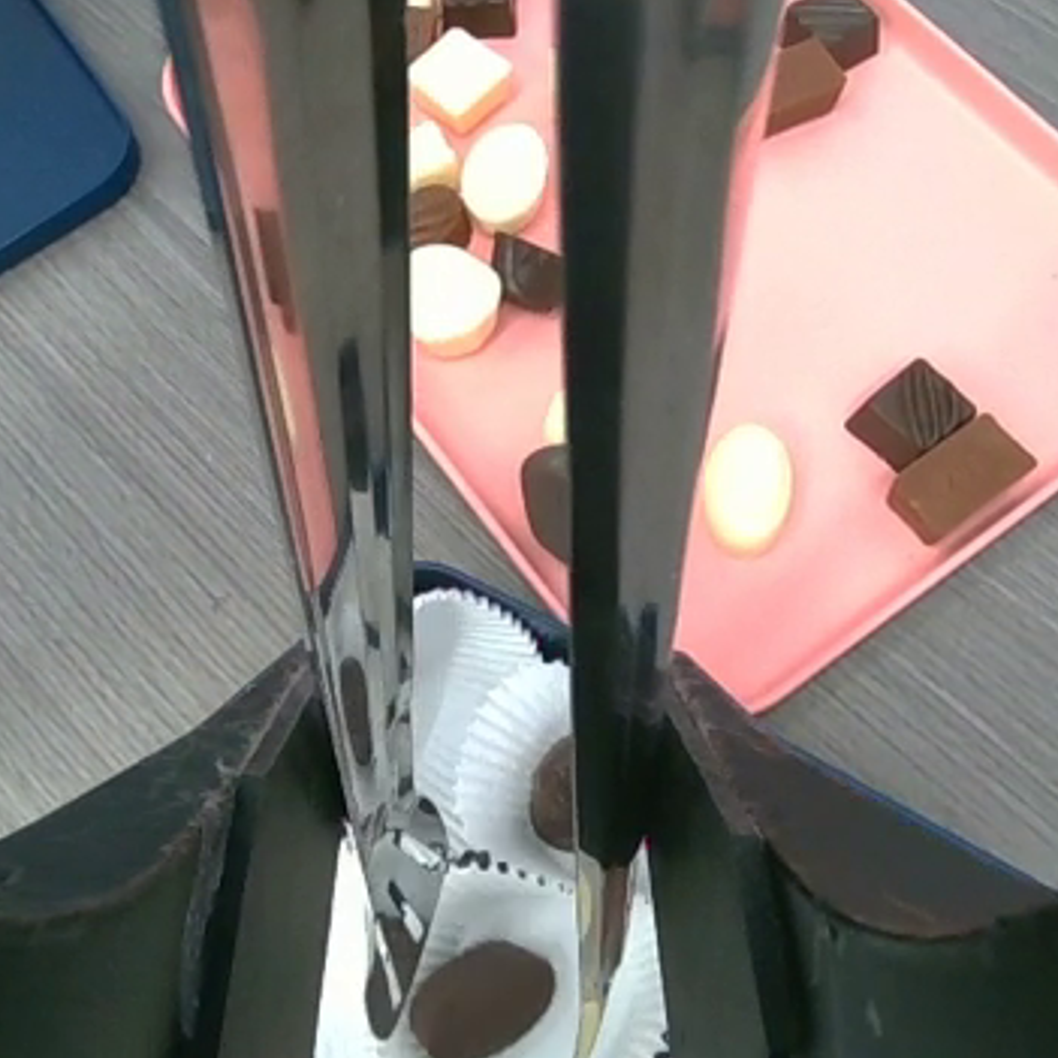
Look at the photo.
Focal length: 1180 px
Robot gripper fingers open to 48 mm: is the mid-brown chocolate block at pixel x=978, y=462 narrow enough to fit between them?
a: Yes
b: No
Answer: a
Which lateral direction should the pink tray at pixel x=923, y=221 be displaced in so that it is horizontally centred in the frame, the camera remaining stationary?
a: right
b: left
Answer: b
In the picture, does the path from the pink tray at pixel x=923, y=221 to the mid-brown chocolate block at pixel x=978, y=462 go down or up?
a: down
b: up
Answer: a
